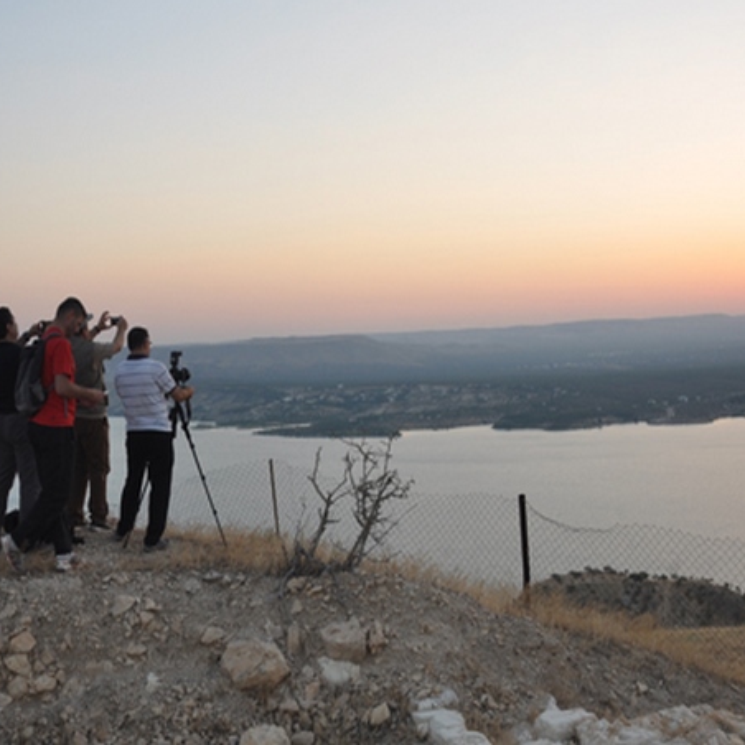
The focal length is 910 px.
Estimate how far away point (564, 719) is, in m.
5.836
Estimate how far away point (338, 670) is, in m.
5.953
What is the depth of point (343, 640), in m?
6.145
